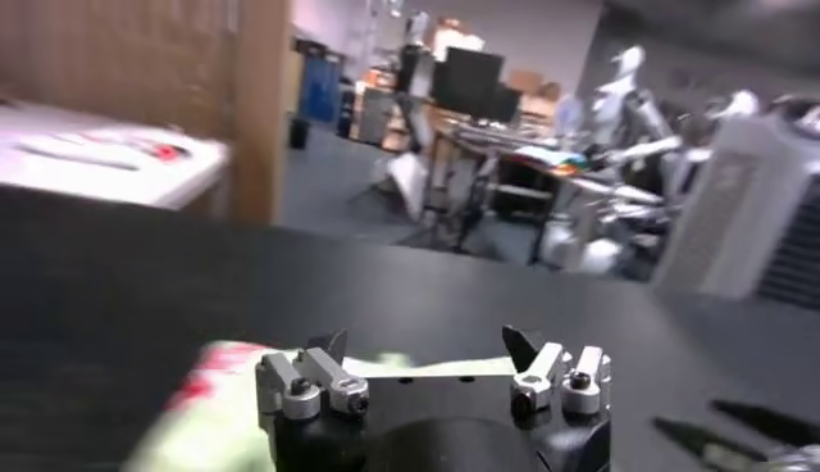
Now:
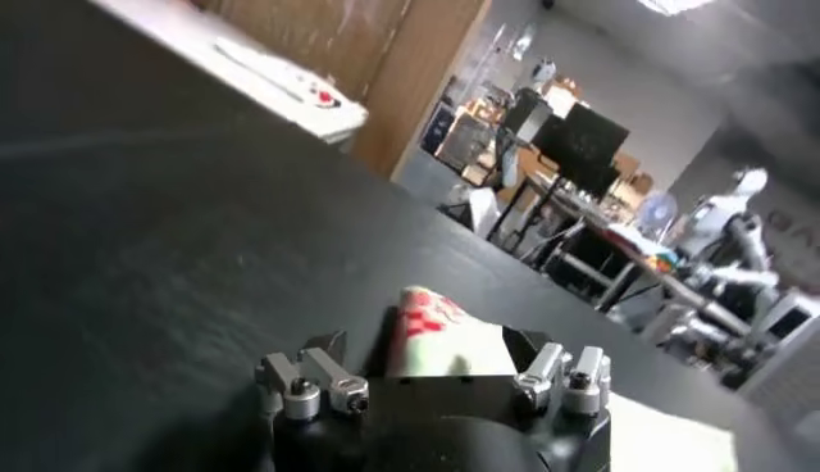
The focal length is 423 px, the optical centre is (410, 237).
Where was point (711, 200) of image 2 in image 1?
[603, 89]
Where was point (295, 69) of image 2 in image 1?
[129, 135]
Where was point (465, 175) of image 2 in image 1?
[386, 145]
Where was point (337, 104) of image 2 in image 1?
[185, 153]
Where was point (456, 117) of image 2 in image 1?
[359, 94]
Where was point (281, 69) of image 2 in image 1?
[106, 144]
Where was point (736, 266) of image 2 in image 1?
[643, 140]
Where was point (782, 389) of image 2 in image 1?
[695, 241]
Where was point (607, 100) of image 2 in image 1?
[492, 25]
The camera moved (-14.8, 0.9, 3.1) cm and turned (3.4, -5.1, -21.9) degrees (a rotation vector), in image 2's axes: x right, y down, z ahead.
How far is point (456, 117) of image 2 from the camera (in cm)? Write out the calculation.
Match in image 1: (359, 94)
Lens distortion: small
Without the rotation = (359, 94) rotated by (-3.4, 5.1, 21.9) degrees = (448, 120)
Disparity in x = 448 - 456 = -8 px, too small to triangulate
Depth ≈ 645.5 cm
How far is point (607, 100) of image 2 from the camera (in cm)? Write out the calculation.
Match in image 1: (492, 25)
Lens distortion: small
Without the rotation = (492, 25) rotated by (-3.4, 5.1, 21.9) degrees = (598, 102)
Disparity in x = 598 - 607 = -9 px, too small to triangulate
Depth ≈ 633.6 cm
